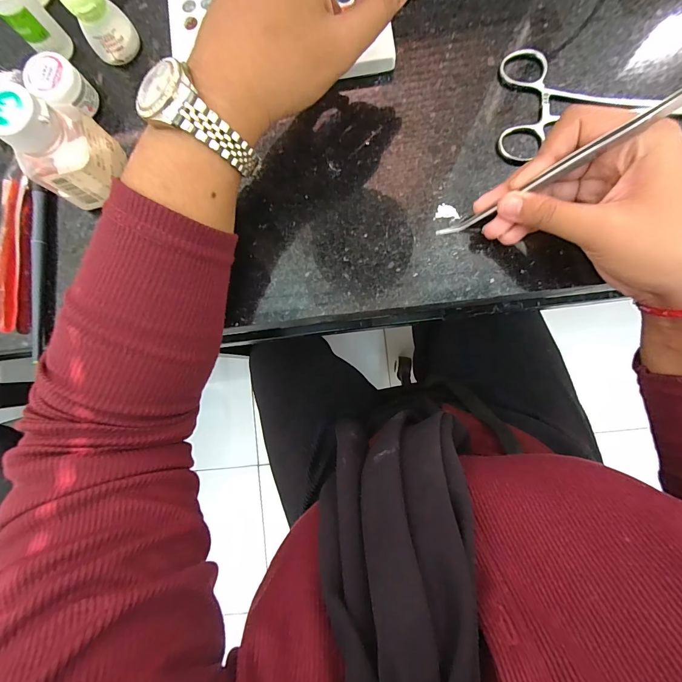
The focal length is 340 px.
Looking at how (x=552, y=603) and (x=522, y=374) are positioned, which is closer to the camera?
(x=552, y=603)

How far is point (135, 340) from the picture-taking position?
17.9 cm

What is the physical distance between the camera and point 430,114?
239 millimetres

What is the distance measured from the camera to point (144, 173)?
0.165 meters

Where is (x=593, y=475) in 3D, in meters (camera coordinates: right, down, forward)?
(0.147, 0.078, 0.198)

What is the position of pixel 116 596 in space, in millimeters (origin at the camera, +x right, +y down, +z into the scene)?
(-94, 107, 143)

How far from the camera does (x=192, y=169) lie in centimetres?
16.7

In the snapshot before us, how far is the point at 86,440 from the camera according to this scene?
0.605ft

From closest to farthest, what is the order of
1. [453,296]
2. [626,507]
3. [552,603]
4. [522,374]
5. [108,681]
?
[108,681] → [552,603] → [626,507] → [453,296] → [522,374]

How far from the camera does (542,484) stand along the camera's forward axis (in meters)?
0.198

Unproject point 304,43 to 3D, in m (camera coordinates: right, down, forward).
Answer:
(-0.017, -0.139, 0.159)

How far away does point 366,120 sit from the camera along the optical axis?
24.2 cm

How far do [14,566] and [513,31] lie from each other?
42.0 centimetres

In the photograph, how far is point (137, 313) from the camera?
6.93 inches

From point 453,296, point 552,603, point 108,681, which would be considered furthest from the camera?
point 453,296

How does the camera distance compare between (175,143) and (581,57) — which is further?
(581,57)

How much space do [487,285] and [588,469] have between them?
0.127 meters

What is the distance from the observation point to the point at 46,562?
0.490 feet

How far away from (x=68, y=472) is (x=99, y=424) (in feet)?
0.085

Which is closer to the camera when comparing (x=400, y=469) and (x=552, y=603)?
(x=552, y=603)

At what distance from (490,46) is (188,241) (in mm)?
248

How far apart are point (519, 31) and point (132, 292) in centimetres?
30.8

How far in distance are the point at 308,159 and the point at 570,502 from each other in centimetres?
26.7
